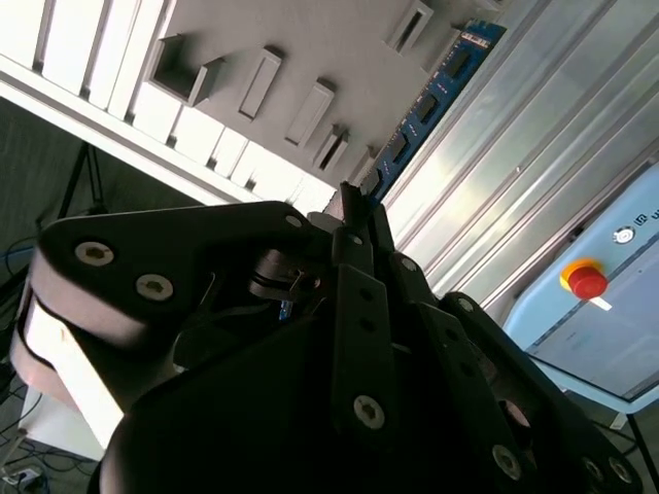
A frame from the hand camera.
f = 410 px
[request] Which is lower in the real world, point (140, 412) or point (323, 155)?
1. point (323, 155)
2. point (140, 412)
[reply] 1. point (323, 155)
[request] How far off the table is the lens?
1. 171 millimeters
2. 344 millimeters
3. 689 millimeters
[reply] 2. 344 millimeters
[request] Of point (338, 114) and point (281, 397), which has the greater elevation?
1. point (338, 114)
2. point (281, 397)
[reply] 2. point (281, 397)
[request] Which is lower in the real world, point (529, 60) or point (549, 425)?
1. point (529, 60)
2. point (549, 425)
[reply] 1. point (529, 60)
